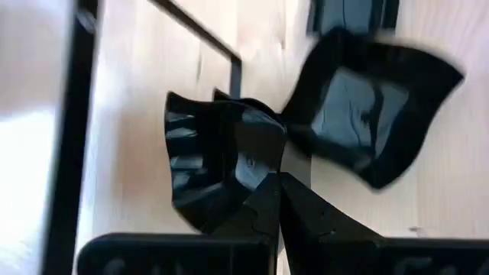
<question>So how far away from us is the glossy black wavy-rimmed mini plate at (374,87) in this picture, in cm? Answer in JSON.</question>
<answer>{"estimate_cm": 16.1}</answer>
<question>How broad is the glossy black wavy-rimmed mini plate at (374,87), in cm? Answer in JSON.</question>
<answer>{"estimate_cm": 8.9}</answer>
